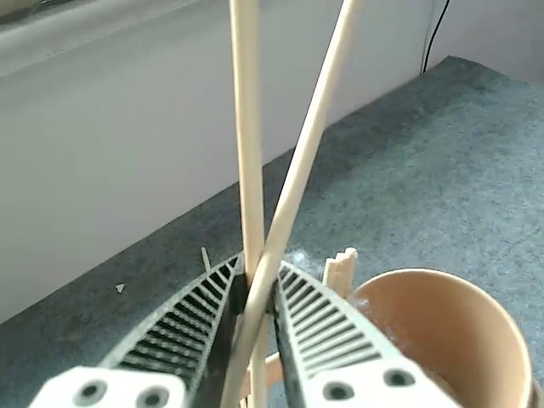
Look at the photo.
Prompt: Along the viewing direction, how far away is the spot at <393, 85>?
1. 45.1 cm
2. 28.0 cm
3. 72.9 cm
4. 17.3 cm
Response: 3

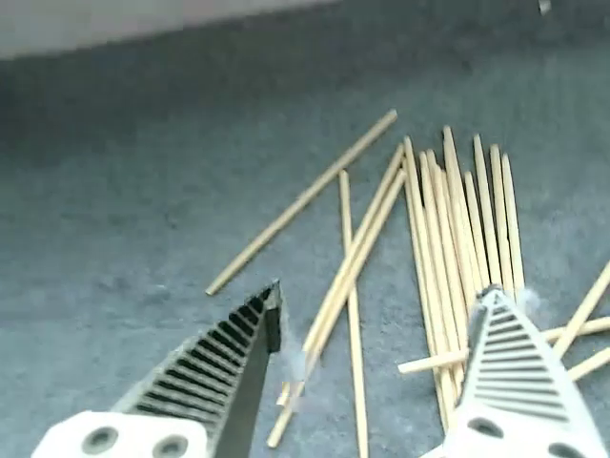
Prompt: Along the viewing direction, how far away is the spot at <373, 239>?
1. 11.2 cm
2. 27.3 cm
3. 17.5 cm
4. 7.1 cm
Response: 2

